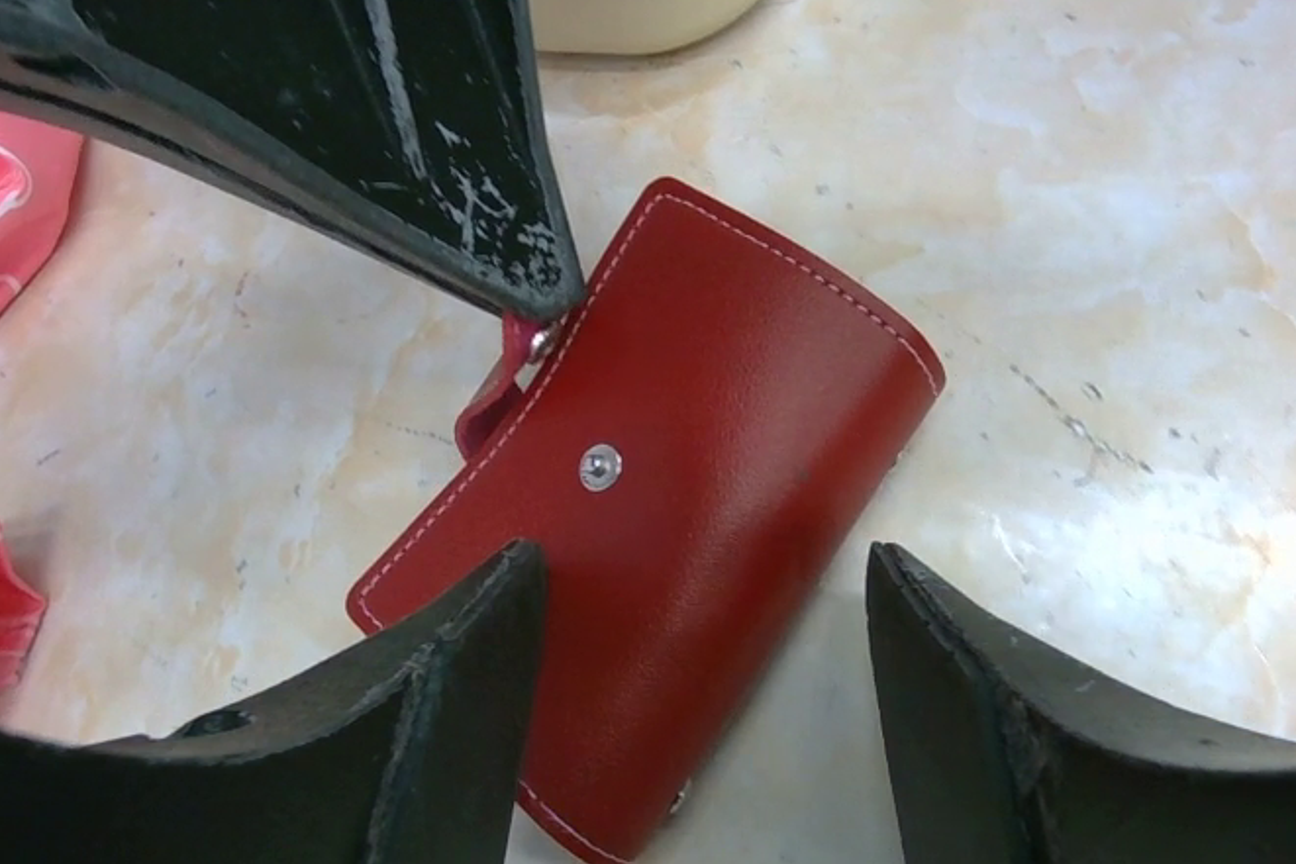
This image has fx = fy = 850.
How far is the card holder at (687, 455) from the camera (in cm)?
15.7
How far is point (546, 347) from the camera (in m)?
0.16
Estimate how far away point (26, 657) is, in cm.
21.2
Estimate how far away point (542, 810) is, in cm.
14.2
